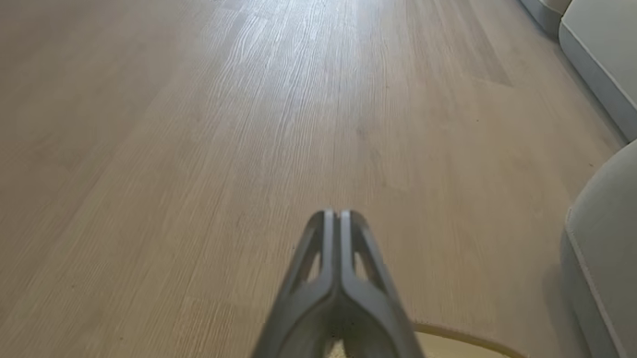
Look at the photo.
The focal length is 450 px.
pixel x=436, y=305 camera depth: 67.3 cm
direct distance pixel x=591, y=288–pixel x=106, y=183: 73.2 cm
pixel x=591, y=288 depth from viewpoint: 61.2 cm
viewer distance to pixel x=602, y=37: 135.0 cm
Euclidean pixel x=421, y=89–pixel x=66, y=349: 94.8 cm
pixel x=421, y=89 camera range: 117.1 cm
